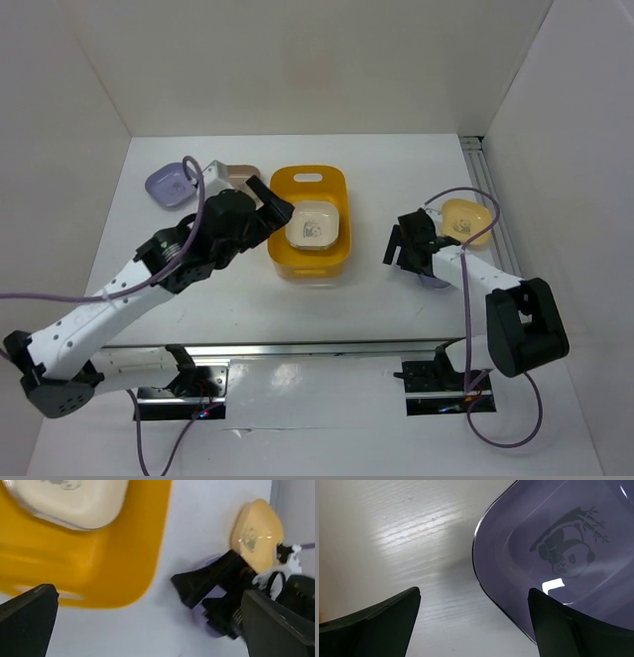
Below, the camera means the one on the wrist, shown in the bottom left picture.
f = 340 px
From the look of it, the bin seen at x=143, y=502 is 43.5 cm from the camera.
Relative to the jaws, the side-to-side position of the bin seen at x=143, y=502 is 1.8 cm to the left.
